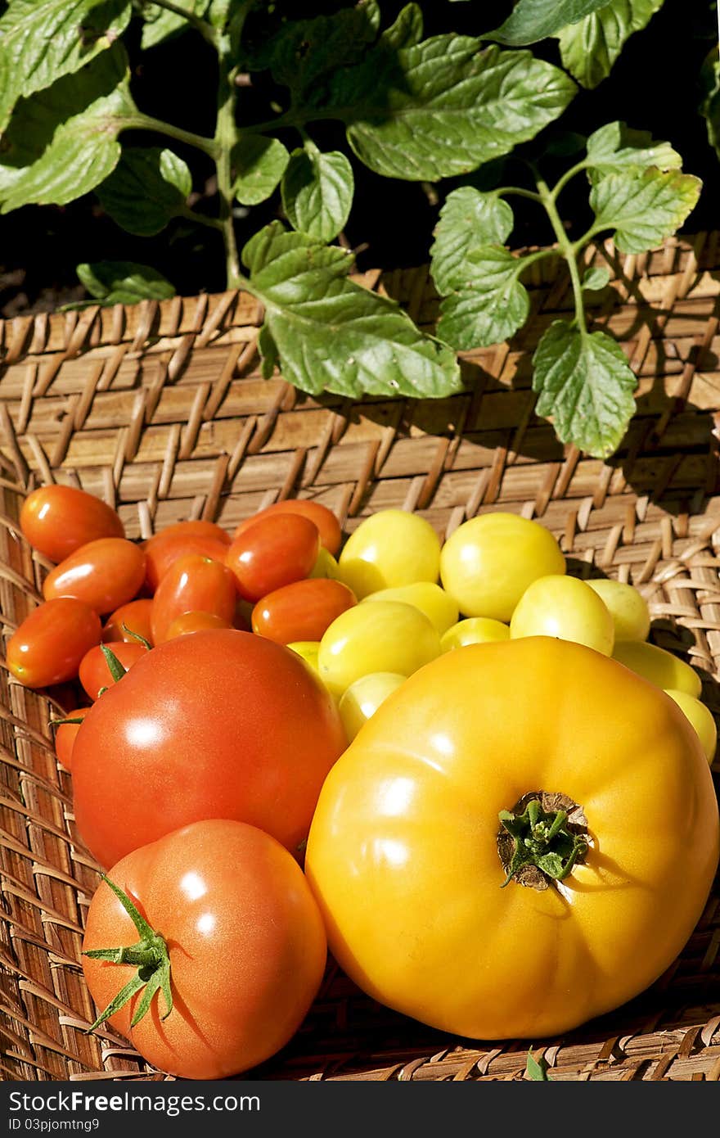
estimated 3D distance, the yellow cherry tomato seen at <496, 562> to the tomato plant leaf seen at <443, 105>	15.5cm
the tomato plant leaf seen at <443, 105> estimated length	8.6cm
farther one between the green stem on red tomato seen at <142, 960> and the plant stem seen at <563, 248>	the plant stem
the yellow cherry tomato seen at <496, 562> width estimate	2.8cm
